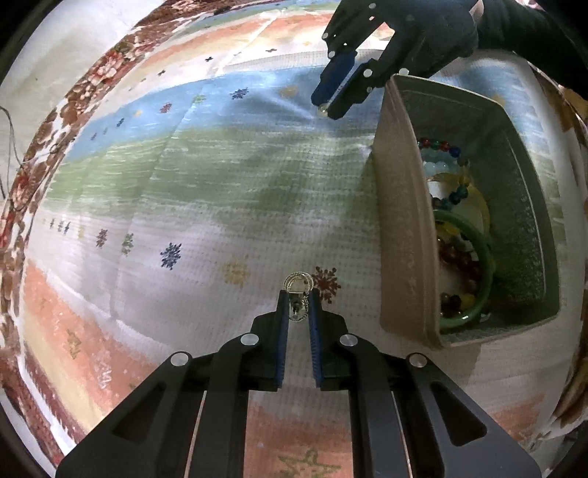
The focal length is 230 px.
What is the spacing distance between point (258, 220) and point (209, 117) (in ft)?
0.488

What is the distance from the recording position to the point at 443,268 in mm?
127

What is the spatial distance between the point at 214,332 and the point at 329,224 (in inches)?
4.21

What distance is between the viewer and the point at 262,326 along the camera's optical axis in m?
0.091

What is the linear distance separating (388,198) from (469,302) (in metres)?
0.090

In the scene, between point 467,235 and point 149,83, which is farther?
point 149,83

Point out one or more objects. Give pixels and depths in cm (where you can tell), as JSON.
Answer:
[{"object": "green bangle", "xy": [485, 257]}, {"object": "gold earring", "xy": [296, 291], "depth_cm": 12.7}, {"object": "striped cloth", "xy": [205, 206], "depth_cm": 17.0}, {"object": "beige tray", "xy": [402, 220], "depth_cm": 10.3}]

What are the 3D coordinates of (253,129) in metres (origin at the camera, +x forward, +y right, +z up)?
(0.192, -0.043, 0.107)

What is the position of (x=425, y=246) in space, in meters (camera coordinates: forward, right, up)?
(0.077, 0.049, -0.002)

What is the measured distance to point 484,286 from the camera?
10.5 cm

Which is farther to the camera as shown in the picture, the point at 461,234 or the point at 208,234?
the point at 208,234

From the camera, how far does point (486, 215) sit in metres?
0.127

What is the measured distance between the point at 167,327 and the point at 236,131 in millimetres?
183

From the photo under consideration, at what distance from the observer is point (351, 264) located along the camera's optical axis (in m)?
0.141

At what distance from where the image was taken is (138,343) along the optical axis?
0.451ft

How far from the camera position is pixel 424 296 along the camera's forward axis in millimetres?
74

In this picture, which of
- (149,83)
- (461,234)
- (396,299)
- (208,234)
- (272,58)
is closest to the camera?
(396,299)

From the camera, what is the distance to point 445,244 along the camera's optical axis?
128mm
